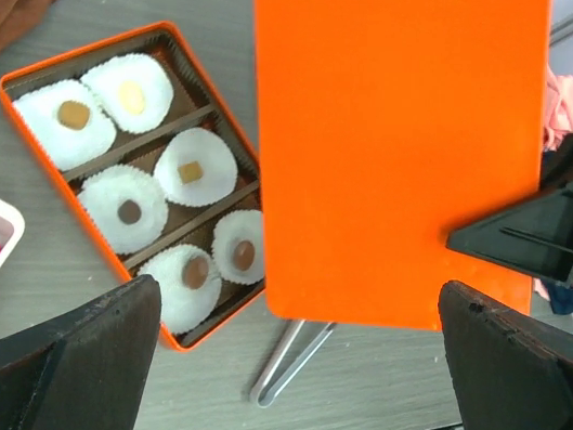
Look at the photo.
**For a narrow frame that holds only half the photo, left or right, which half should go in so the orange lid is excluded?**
left

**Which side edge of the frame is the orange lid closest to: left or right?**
right

